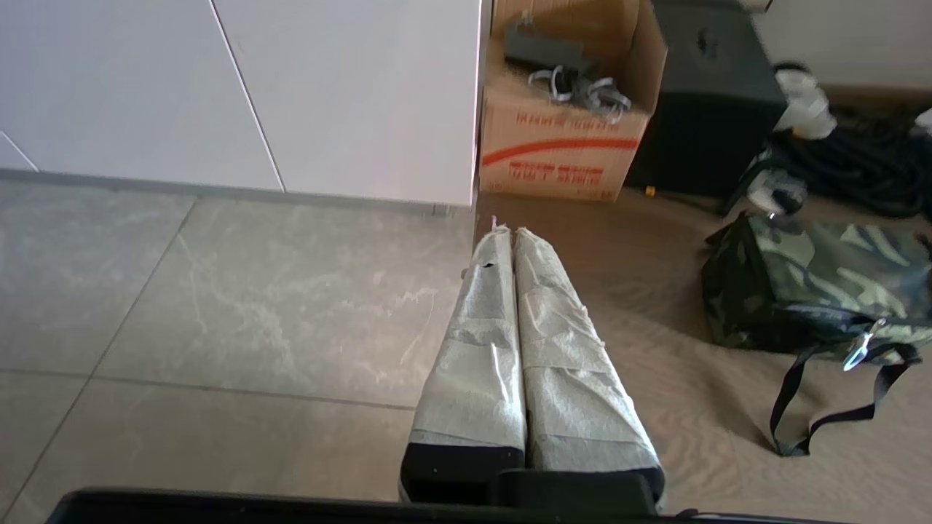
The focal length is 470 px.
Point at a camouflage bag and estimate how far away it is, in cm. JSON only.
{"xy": [813, 284], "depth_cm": 71.0}
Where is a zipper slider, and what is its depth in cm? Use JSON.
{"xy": [855, 357], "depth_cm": 73.1}
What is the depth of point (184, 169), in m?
0.857
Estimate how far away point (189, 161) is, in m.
0.838
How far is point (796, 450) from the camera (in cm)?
72.3
